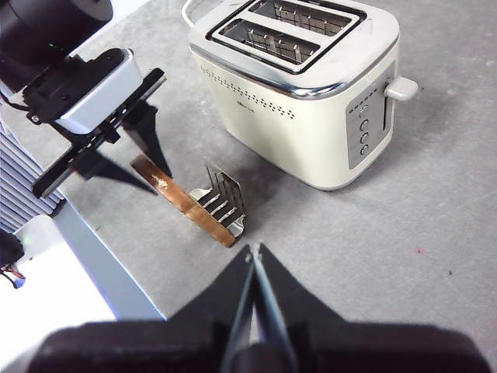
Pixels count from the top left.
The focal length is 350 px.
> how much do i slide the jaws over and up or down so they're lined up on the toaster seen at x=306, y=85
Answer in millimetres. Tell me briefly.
That's 49 millimeters to the right and 40 millimeters up.
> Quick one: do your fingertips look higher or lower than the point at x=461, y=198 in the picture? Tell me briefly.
The fingertips are lower in the picture.
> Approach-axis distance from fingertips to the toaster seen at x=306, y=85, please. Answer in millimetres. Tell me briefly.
That'd be 245 millimeters.
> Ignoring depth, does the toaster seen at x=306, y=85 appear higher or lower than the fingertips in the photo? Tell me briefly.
In the photo, the toaster seen at x=306, y=85 appears higher than the fingertips.
